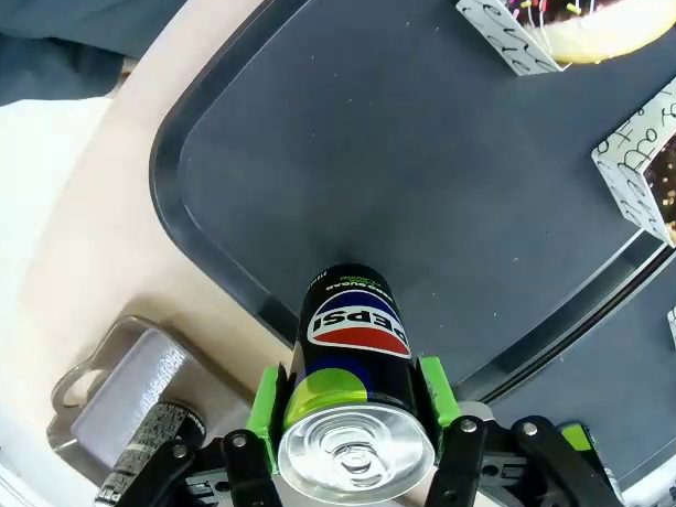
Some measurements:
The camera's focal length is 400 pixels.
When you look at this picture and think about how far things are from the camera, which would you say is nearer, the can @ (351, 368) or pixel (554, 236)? I'd say the can @ (351, 368).
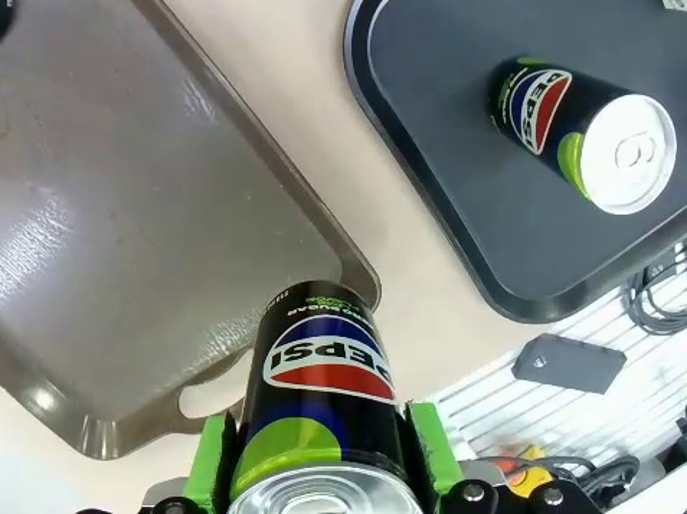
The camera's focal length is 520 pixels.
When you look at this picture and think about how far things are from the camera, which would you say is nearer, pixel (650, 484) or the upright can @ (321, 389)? I'd say the upright can @ (321, 389).
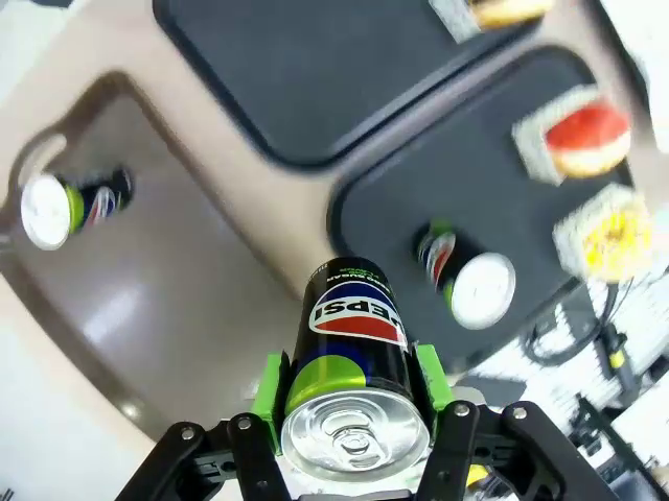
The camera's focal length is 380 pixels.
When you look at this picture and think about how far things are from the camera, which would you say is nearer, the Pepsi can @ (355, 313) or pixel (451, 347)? I'd say the Pepsi can @ (355, 313).
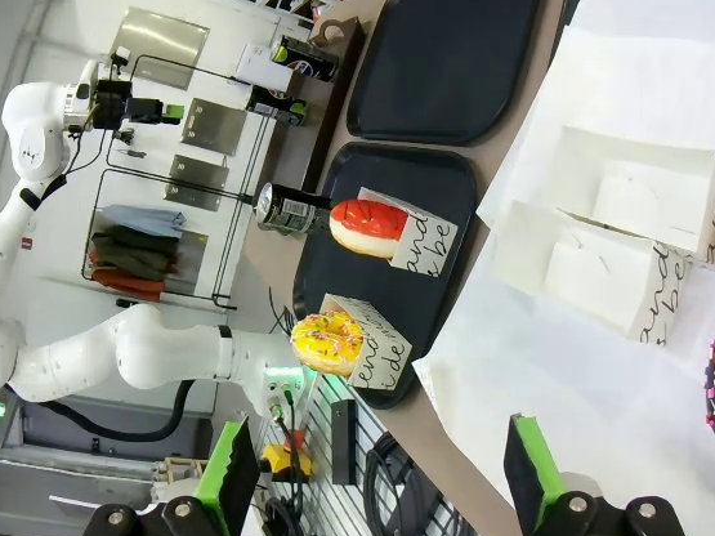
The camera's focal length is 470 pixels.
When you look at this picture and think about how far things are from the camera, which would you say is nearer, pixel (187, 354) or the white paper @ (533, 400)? I'd say the white paper @ (533, 400).
